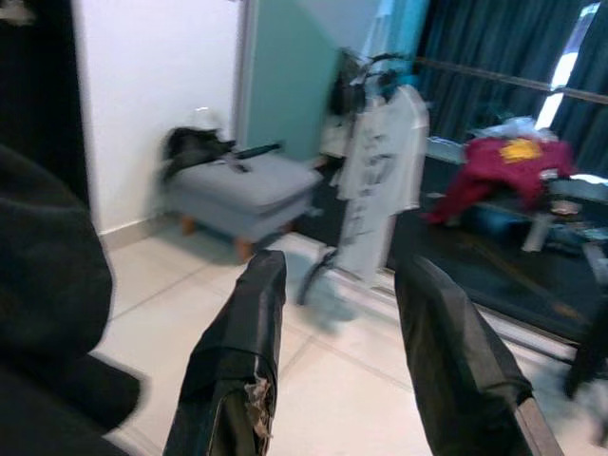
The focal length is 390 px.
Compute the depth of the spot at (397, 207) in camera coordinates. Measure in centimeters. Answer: 107.0
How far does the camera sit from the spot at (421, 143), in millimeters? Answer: 998
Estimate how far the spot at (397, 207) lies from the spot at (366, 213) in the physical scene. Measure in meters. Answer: 0.155
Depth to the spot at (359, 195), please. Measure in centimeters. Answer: 125.0
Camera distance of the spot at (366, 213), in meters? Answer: 1.211
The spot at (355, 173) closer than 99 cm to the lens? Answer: nope
